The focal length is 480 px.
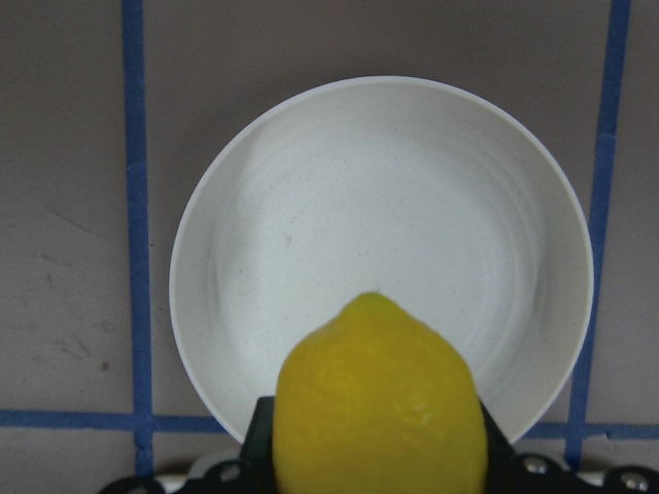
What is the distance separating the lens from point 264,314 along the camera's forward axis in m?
0.246

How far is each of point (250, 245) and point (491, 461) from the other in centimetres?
15.4

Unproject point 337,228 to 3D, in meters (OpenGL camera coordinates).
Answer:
(0.003, 0.009, -0.241)

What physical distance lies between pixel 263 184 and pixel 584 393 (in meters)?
0.208

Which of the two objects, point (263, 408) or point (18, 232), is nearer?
point (263, 408)

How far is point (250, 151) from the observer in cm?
21.7

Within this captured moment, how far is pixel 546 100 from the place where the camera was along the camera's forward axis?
0.239 metres

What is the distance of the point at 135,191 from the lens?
23.9 centimetres

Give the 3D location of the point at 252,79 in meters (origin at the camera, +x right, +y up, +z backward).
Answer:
(-0.038, 0.081, -0.232)

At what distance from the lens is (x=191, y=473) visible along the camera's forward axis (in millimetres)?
259

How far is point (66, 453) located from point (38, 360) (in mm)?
54

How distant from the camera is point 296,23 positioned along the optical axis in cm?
22.9

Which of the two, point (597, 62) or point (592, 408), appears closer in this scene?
point (597, 62)

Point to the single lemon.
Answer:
(379, 397)

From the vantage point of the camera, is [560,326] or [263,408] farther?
[560,326]

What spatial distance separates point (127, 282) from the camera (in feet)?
0.805

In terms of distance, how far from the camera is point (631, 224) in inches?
9.85

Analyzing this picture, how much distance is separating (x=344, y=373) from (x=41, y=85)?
0.211 meters
